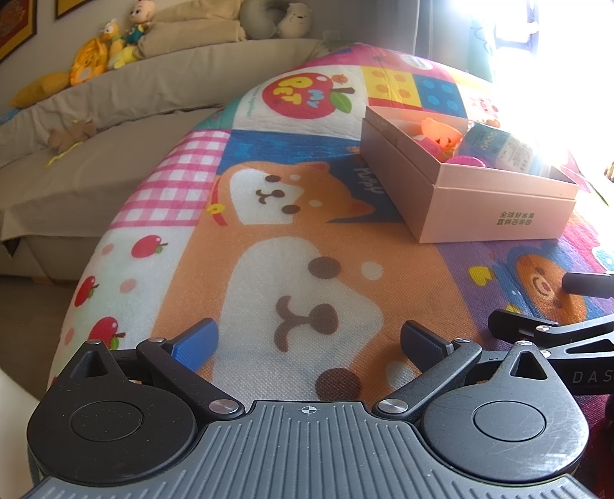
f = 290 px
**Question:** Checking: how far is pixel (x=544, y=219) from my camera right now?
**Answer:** about 21.0 centimeters

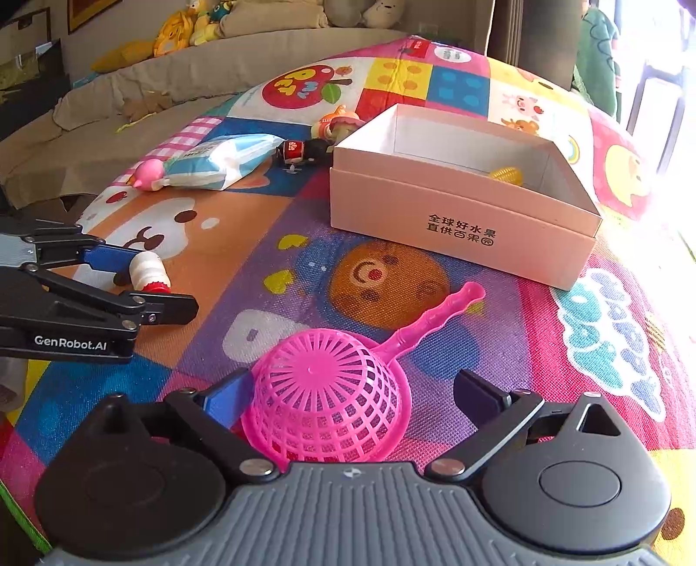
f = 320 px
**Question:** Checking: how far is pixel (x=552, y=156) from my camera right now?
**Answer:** about 29.4 centimeters

